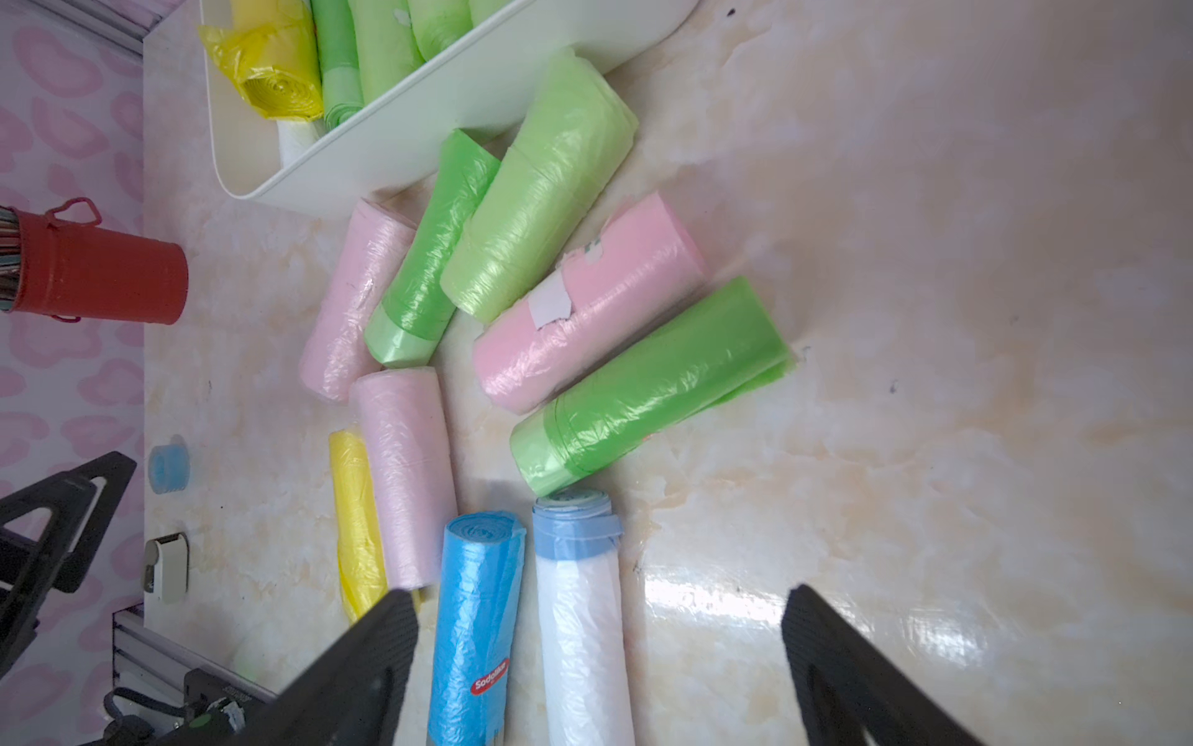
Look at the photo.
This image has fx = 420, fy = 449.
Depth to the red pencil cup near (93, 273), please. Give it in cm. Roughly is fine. 42
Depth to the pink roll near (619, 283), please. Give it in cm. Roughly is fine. 20
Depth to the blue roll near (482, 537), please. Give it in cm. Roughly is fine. 25
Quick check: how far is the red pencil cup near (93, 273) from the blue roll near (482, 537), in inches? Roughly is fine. 20
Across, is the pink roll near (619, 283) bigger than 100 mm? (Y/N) N
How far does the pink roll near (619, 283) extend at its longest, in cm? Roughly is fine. 13
